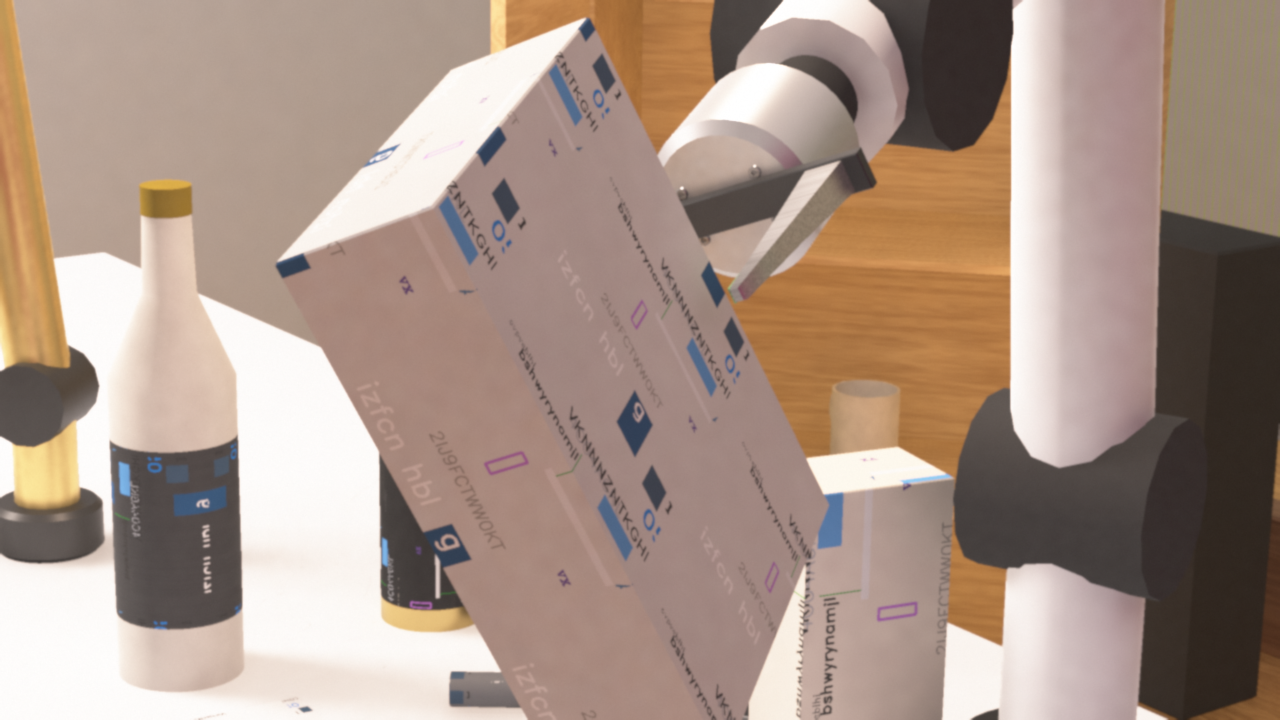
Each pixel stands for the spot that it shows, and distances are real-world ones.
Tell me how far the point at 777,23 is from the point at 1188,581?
253.1 cm

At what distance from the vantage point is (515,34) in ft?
7.78

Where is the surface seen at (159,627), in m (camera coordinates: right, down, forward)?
(-0.285, 0.159, 1.506)

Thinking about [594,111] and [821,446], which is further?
[821,446]

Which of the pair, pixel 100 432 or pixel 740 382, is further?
pixel 100 432

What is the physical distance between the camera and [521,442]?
0.79 metres

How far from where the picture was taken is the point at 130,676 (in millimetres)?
1525

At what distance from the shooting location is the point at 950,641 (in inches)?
63.66

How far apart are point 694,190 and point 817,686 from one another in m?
0.46

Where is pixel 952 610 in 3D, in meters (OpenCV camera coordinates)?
(0.365, 0.293, 2.970)

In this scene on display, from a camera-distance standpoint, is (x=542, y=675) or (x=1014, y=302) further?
(x=1014, y=302)

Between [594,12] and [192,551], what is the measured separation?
4.032 feet

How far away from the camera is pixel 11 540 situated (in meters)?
1.73

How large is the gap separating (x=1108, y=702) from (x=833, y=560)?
0.535ft

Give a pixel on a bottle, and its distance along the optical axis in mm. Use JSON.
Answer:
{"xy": [174, 470], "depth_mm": 1481}

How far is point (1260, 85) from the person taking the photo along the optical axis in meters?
4.76

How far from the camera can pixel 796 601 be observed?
54.28 inches

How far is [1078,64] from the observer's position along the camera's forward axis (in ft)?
4.00
